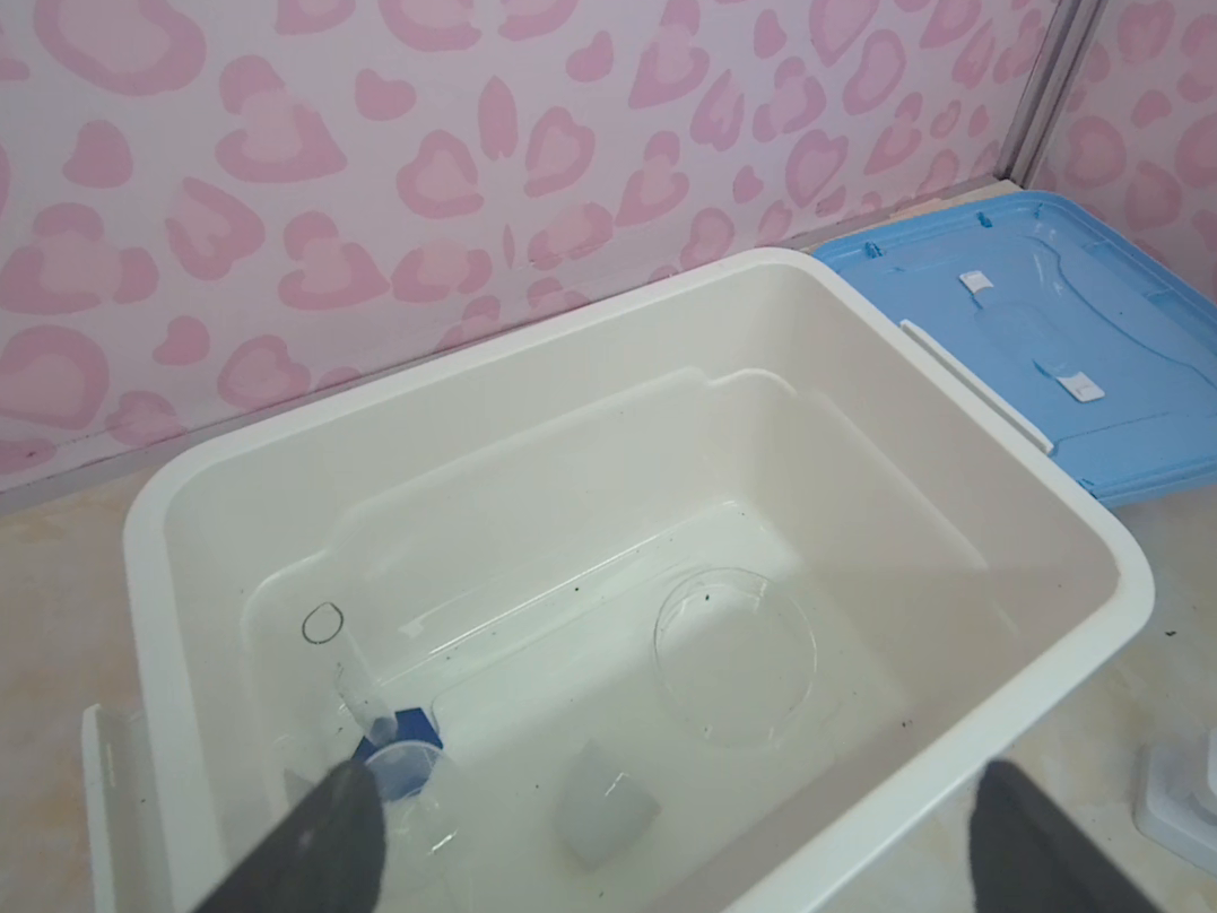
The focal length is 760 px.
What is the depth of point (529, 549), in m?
0.419
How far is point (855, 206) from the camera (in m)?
0.782
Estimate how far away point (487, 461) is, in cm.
36.8
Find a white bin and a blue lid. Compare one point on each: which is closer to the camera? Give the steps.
White bin: pixel (496, 501), depth ≈ 38.5 cm
Blue lid: pixel (1106, 350), depth ≈ 55.0 cm
Depths: 38.5 < 55.0
Closer to the camera: white bin
